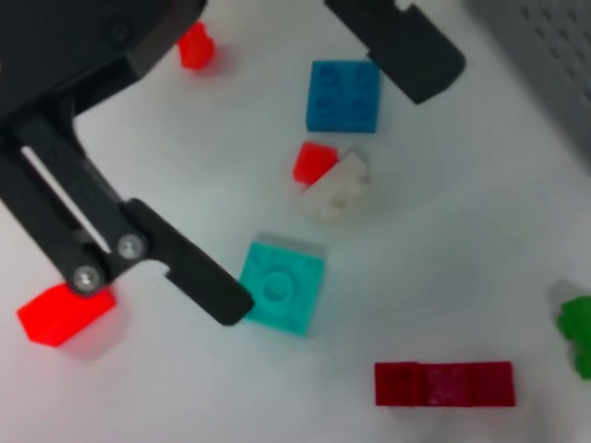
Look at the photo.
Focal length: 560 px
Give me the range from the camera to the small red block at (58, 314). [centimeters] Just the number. 22.7
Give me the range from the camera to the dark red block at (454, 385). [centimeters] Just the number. 20.4
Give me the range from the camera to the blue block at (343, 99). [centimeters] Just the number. 24.7
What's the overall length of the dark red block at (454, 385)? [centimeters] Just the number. 4.8
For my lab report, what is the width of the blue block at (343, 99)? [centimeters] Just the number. 3.1
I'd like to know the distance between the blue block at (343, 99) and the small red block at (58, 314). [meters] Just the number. 0.149
